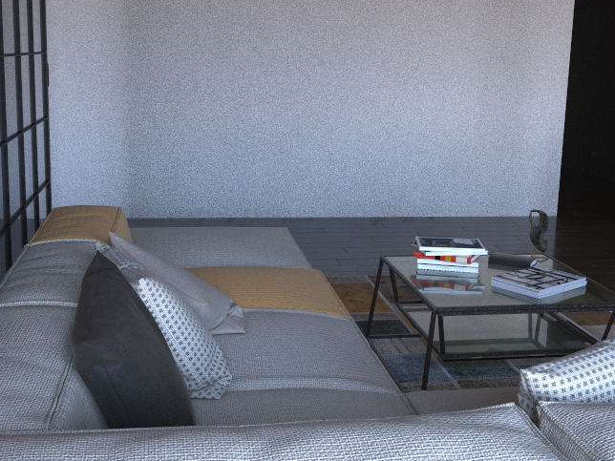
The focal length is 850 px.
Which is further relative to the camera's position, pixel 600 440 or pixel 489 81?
pixel 489 81

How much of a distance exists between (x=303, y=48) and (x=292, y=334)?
4006 mm

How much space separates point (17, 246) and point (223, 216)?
2.38m

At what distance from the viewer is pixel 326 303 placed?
9.92ft

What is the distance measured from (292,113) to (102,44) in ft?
4.69

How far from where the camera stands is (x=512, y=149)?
21.8ft

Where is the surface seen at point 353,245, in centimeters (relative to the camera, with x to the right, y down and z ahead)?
(31, 10, 559)

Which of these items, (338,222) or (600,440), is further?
(338,222)

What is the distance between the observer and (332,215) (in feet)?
21.4

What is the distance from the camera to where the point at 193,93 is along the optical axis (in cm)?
617

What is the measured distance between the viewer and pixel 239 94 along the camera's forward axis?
6.22m

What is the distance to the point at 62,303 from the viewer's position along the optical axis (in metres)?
2.09

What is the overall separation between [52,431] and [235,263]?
2.22 meters

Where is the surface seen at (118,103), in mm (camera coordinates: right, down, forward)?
(-1343, -907, 6100)

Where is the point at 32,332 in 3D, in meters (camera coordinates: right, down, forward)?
(-0.59, 0.22, 1.85)

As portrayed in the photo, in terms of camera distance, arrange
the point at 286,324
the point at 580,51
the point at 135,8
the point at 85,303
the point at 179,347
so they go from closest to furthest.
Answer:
the point at 85,303, the point at 179,347, the point at 286,324, the point at 135,8, the point at 580,51

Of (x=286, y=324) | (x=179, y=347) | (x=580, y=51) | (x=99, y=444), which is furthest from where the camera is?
(x=580, y=51)

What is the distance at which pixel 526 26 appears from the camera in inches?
254

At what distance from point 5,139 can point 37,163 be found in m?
0.88

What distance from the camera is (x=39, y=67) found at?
191 inches

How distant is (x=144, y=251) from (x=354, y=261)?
8.77 ft

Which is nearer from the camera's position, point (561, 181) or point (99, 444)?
point (99, 444)

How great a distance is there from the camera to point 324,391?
2.20 m
